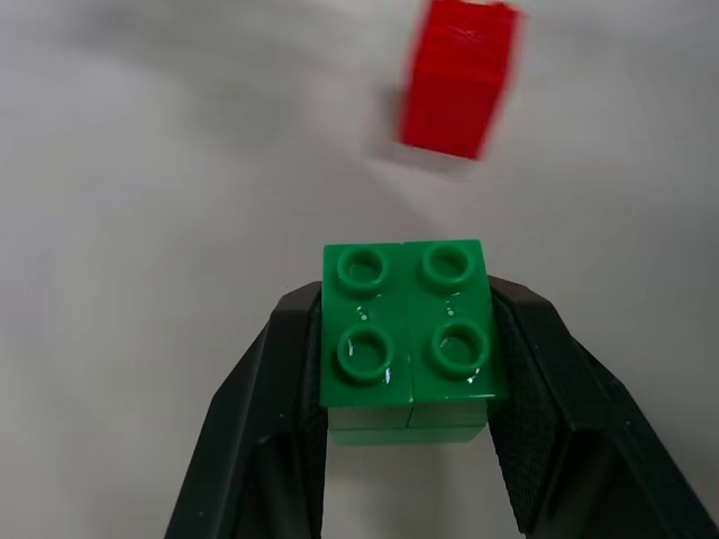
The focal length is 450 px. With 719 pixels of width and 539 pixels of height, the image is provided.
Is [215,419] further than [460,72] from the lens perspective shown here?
No

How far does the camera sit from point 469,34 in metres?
0.139

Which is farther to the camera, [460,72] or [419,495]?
[460,72]

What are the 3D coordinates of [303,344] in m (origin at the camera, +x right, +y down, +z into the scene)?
(-0.009, 0.011, 0.069)

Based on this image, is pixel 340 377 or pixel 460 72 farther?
pixel 460 72

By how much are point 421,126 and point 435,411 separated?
0.352ft

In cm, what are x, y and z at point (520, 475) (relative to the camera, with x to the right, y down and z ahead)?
(2.6, 3.3, 7.0)

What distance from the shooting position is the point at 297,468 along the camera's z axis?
62 mm

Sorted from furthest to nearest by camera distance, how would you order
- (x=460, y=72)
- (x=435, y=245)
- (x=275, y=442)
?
1. (x=460, y=72)
2. (x=435, y=245)
3. (x=275, y=442)

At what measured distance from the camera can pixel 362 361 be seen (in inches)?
3.00

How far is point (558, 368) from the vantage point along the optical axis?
0.208ft

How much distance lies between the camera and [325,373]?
2.97 inches

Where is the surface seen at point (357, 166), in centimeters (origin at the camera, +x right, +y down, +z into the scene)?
(-0.1, -3.8, 16.0)

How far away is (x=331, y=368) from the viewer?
0.249ft

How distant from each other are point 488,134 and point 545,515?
12.2cm

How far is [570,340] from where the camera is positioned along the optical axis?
0.222 feet

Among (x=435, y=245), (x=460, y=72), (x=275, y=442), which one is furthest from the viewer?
(x=460, y=72)

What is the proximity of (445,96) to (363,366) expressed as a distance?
10.1cm

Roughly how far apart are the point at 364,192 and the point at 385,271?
0.078m

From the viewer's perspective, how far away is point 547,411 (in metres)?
0.060

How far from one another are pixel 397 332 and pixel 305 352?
18 mm

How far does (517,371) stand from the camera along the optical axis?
0.228 feet
